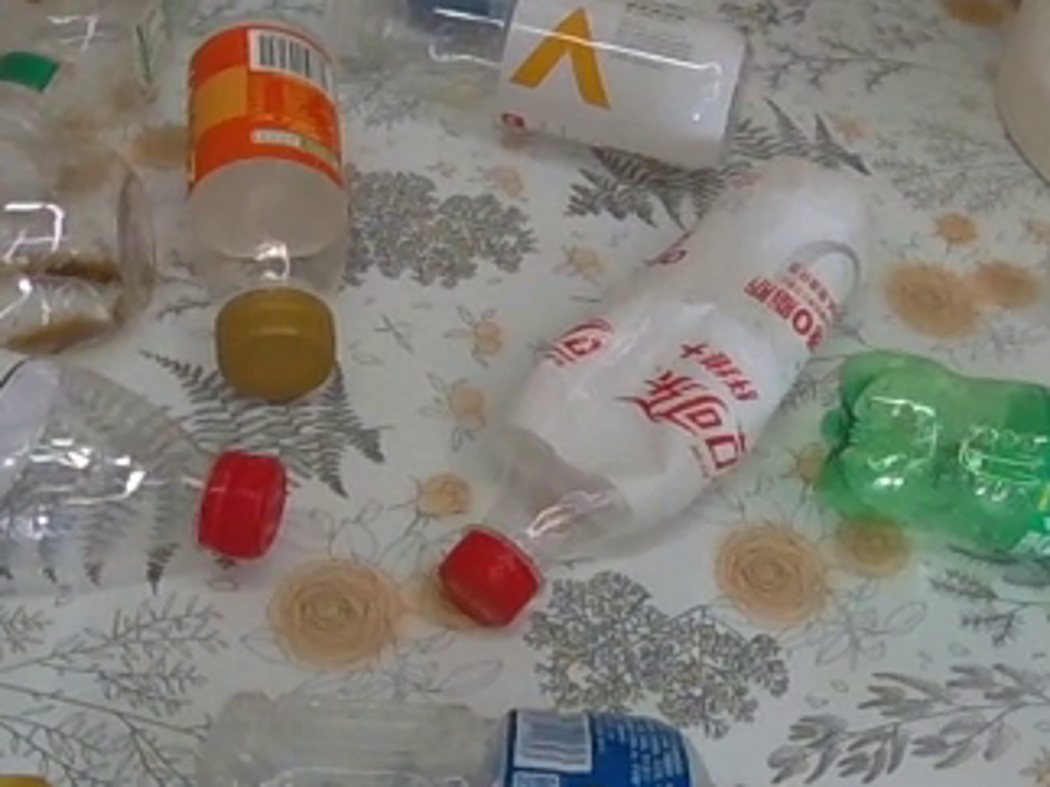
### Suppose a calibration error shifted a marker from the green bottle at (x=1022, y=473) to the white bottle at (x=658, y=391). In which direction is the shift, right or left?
left

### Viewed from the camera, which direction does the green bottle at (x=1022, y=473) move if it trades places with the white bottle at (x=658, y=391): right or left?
left

